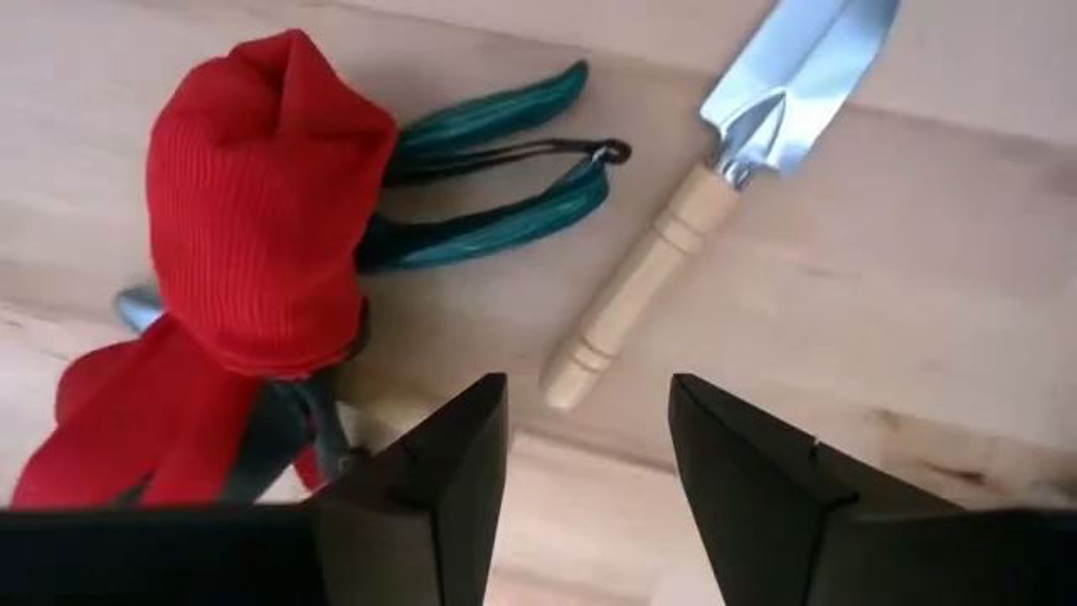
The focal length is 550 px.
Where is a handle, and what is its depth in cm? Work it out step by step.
Location: (700, 204)
Endpoints: (547, 400), (721, 177)
Apparent span = √((721 − 547)² + (400 − 177)²) = 283 px
Real span ≈ 9.2 cm
Depth = focal length × real span / apparent span = 550 × 9.2 / 283 = 17.9 cm
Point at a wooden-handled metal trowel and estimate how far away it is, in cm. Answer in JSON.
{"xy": [776, 100], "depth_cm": 15.8}
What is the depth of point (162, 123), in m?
0.12
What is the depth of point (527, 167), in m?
0.18
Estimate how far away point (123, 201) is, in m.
0.21
